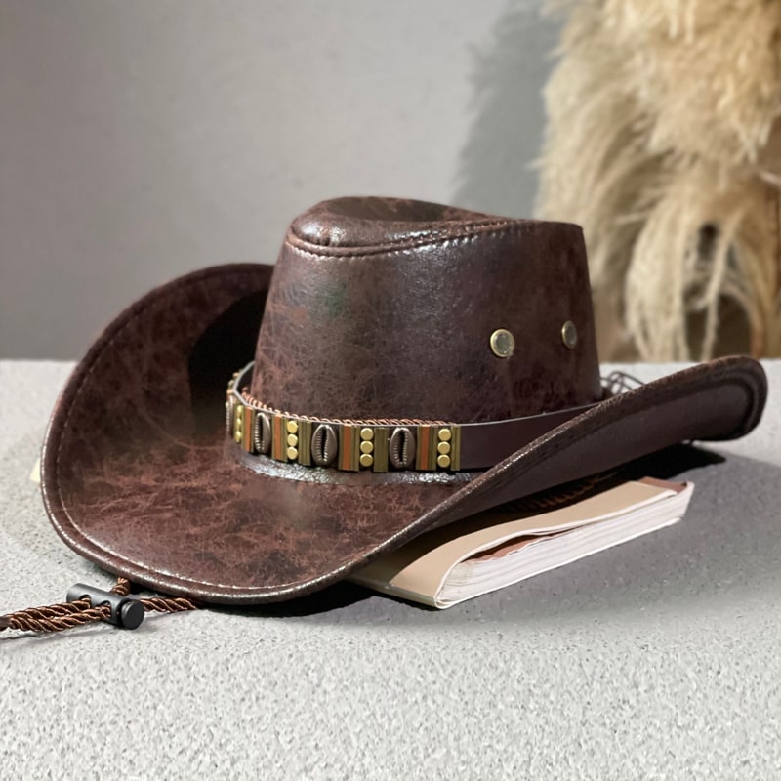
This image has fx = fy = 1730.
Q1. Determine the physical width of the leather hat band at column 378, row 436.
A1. Roughly 0.024 metres.

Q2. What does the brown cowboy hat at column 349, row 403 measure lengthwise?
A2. It's about 0.334 metres long.

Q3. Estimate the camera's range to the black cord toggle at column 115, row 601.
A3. It's 0.727 metres away.

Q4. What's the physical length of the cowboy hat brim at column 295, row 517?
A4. I make the cowboy hat brim at column 295, row 517 about 0.338 metres.

